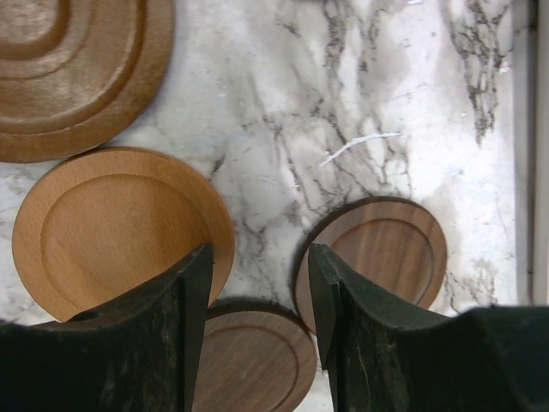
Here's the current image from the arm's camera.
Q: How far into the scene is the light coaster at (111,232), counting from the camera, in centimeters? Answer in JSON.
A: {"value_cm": 14}
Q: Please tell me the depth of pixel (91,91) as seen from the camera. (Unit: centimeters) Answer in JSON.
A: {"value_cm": 12}
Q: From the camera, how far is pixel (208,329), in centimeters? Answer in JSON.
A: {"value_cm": 17}
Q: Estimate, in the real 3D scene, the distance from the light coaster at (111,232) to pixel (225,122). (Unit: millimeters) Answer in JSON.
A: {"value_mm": 66}
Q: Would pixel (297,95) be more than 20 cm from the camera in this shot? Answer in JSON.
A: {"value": false}
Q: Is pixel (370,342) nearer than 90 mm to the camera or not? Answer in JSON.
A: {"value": true}
